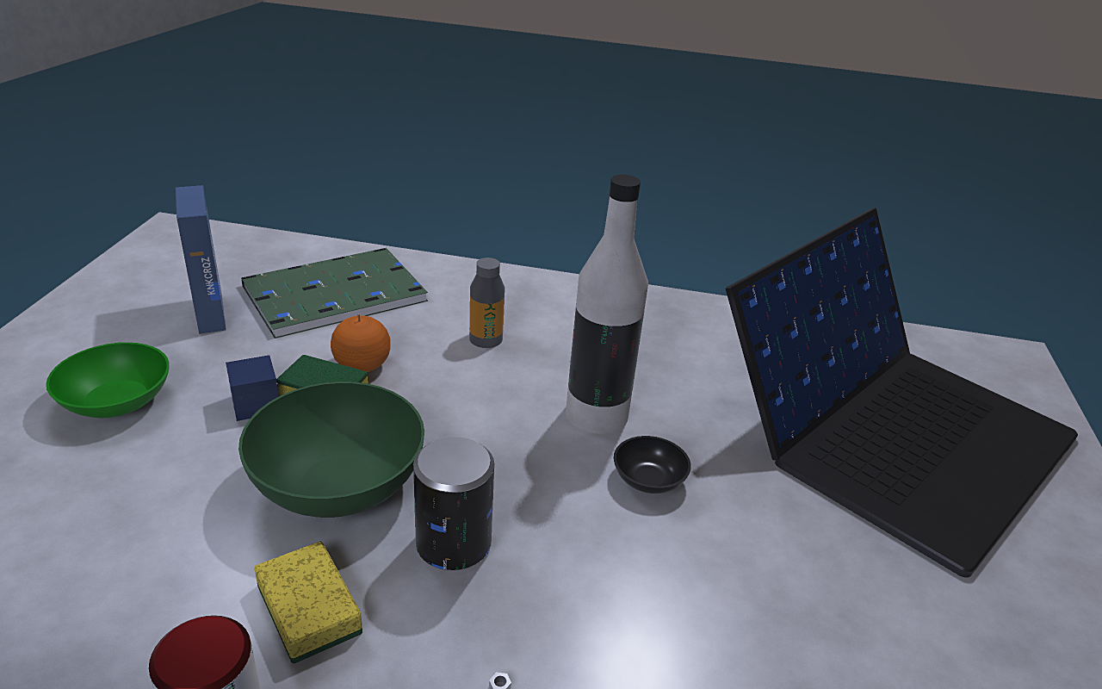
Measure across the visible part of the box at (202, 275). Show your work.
Actual span ≈ 18.6 cm
Endpoints: (187, 187), (212, 331)
Span in pixels = √((212 - 187)² + (331 - 187)²) = 146 px
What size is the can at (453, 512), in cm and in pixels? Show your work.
Actual span ≈ 12.6 cm
Endpoints: (453, 437), (453, 570)
Span in pixels = 570 - 437 = 133 px
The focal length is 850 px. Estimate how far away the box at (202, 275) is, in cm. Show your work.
Depth = focal length × actual span / span in pixels = 850 × 18.6 / 146 = 108.3 cm
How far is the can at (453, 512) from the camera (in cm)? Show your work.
Depth = focal length × actual span / span in pixels = 850 × 12.6 / 133 = 80.5 cm
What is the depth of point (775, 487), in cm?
94.3
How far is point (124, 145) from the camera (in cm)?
329.1
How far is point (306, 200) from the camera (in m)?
2.999
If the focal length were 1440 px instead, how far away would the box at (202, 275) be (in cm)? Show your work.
Depth = focal length × actual span / span in pixels = 1440 × 18.6 / 146 = 183.5 cm
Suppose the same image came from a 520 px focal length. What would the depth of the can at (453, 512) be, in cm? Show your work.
Depth = focal length × actual span / span in pixels = 520 × 12.6 / 133 = 49.3 cm
